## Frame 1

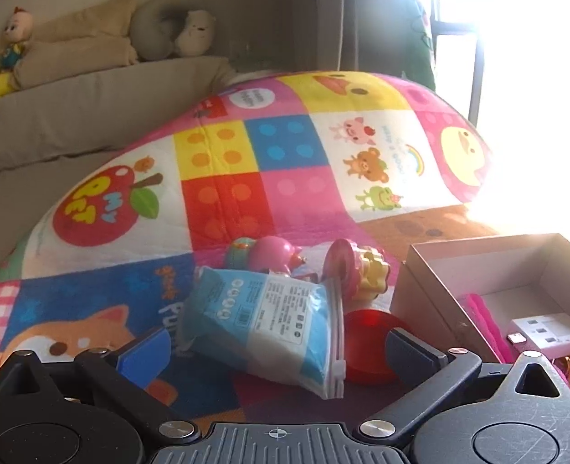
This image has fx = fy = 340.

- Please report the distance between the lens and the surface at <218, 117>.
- 47.1 cm.
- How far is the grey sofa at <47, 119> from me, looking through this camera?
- 90.9 cm.
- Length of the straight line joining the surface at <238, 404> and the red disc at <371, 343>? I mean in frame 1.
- 10.4 cm.
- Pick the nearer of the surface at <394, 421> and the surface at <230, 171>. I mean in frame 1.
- The surface at <394, 421>.
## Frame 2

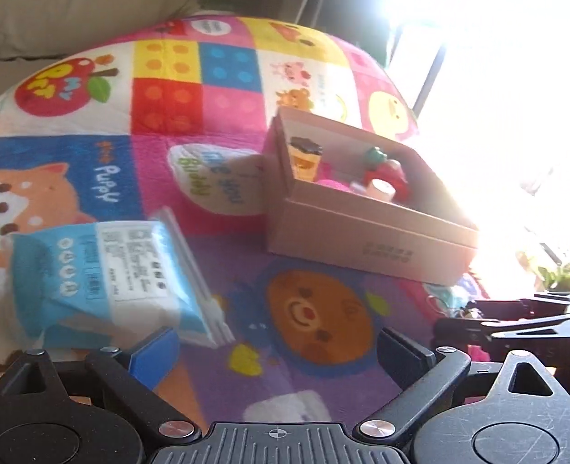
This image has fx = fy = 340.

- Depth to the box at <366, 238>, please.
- 27.2 cm.
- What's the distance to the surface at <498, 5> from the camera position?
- 173.7 cm.
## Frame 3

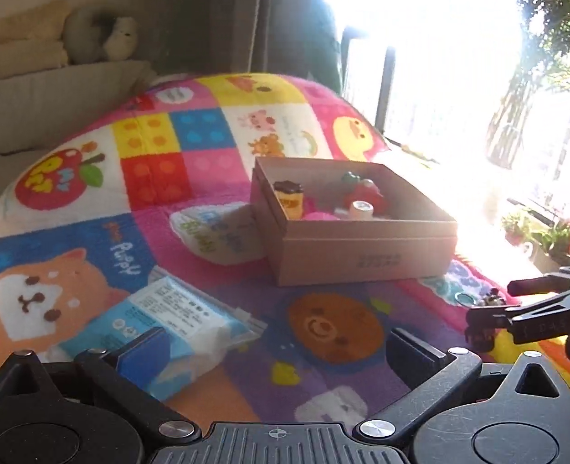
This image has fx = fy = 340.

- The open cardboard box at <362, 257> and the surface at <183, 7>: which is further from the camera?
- The surface at <183, 7>.
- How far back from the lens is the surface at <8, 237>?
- 32.3 cm.
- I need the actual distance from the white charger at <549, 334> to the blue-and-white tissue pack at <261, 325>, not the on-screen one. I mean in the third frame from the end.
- 23.3 cm.
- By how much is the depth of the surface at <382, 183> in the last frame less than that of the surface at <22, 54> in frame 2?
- 27.0 cm.
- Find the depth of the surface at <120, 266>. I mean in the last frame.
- 31.9 cm.
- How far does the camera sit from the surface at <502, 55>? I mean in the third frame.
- 162.9 cm.
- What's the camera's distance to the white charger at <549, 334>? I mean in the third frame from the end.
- 20.7 cm.
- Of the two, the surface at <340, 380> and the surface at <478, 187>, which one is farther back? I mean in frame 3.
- The surface at <478, 187>.
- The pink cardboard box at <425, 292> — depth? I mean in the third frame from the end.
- 22.0 cm.
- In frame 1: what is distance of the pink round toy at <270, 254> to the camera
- 30.0 cm.
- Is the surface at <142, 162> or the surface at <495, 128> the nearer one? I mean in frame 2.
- The surface at <142, 162>.
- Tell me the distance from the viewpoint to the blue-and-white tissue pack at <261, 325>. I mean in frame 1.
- 20.7 cm.
